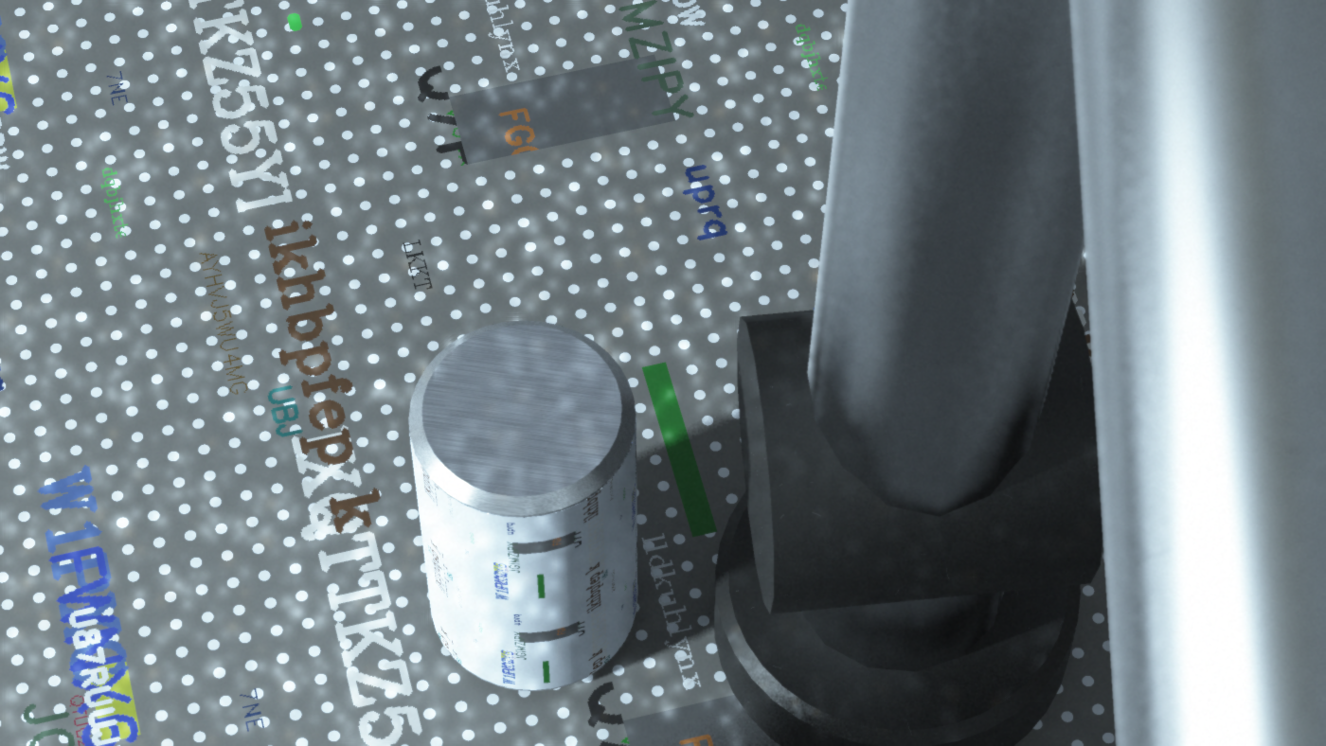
Camera distance of the can @ [528, 503]?
a: 52.6 centimetres
b: 178.5 centimetres
c: 96.9 centimetres
-> c
Length of the straight line joining the can @ [528, 503] and the point at [977, 46]?
a: 28.0 centimetres
b: 13.9 centimetres
-> a
depth of the point at [1223, 180]
a: 20.7 centimetres
b: 90.4 centimetres
c: 43.2 centimetres
-> c
How far away does the point at [484, 672] sit from the point where this was shot?
a: 106.4 centimetres
b: 54.6 centimetres
-> a
Which is further into the scene, the point at [977, 46] or the point at [461, 320]?
a: the point at [461, 320]
b: the point at [977, 46]
-> a
In this picture, how far from the camera is the point at [161, 522]?
a: 68.8 centimetres
b: 110.3 centimetres
-> b
